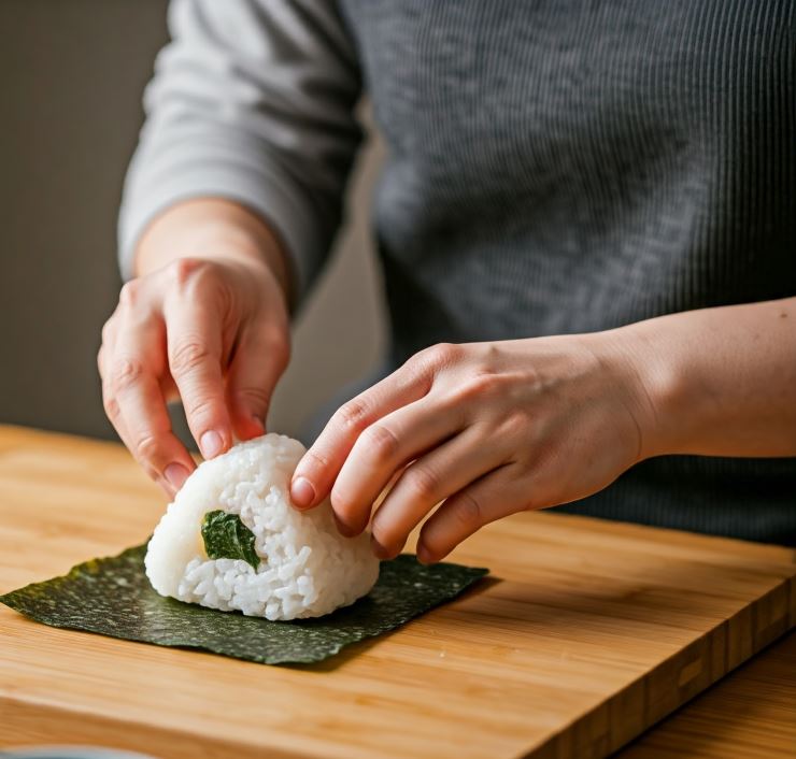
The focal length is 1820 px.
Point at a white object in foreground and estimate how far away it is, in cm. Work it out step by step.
Position in the image: (279, 541)
Edge pixels: (167, 511), (375, 580)
Size in the image = √((375 - 167)² + (580 - 511)²) = 219 px
Real size ≈ 8.5 cm
Depth = focal length · real size / size in the image = 1820 · 8.5 / 219 = 70.6 cm
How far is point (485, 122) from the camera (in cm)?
87.9
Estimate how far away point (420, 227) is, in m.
0.942
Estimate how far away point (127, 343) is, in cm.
76.8
